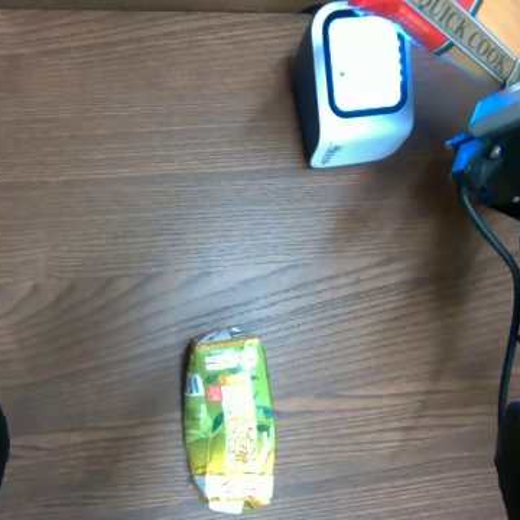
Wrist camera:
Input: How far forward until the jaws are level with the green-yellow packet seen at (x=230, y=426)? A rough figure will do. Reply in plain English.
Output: Approx. 204 mm.
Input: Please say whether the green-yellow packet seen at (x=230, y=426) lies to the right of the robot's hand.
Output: no
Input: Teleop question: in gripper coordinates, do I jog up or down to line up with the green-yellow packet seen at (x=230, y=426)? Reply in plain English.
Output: The gripper should go down.
